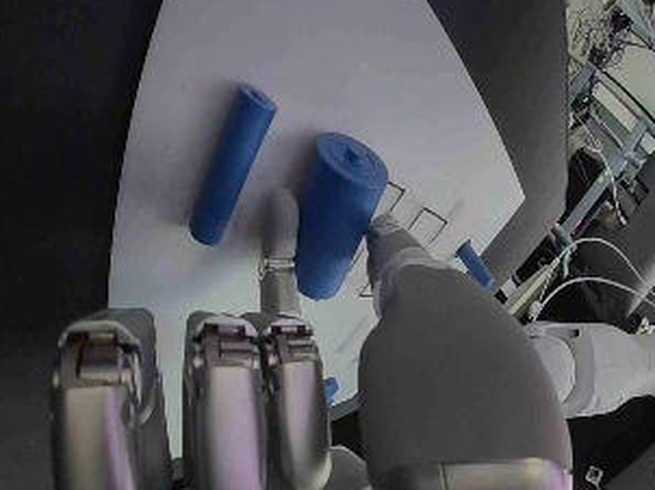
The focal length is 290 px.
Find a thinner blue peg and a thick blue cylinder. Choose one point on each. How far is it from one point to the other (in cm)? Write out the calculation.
Thinner blue peg: pixel (230, 163), depth ≈ 9.3 cm
Thick blue cylinder: pixel (332, 213), depth ≈ 11.5 cm
Gap in the image plane ≈ 3.6 cm
Depth gap = 11.5 − 9.3 = 2.2 cm
Total distance = √(gap in the image plane² + depth gap²) = √(3.6² + 2.2²) = 4.2 cm
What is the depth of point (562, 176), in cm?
37.4
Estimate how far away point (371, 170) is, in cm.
11.6
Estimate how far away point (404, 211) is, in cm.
16.5
